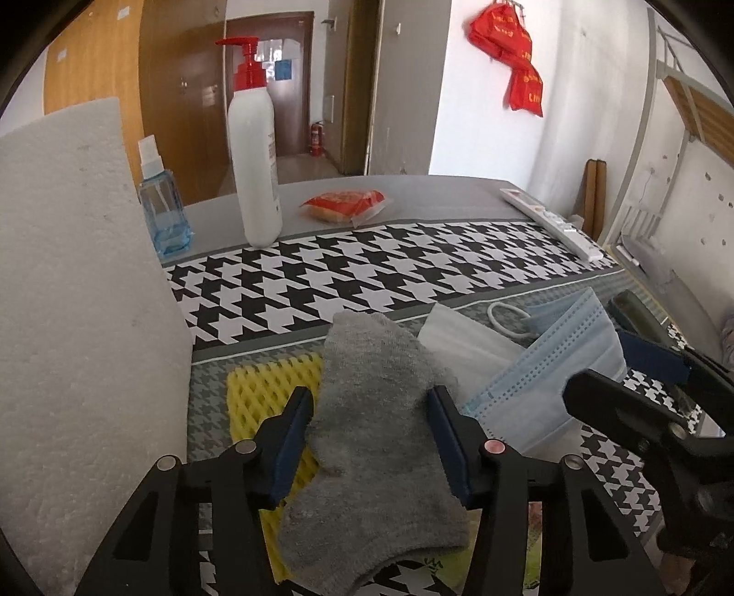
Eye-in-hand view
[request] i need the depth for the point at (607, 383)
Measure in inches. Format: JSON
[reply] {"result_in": 2.7}
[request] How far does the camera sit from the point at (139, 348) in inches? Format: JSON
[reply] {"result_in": 3.7}
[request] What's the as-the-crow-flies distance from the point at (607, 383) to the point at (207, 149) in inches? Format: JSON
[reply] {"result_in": 103.7}
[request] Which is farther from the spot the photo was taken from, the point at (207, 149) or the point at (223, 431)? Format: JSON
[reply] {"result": "point at (207, 149)"}
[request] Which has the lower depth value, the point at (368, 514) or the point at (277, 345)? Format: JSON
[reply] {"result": "point at (368, 514)"}
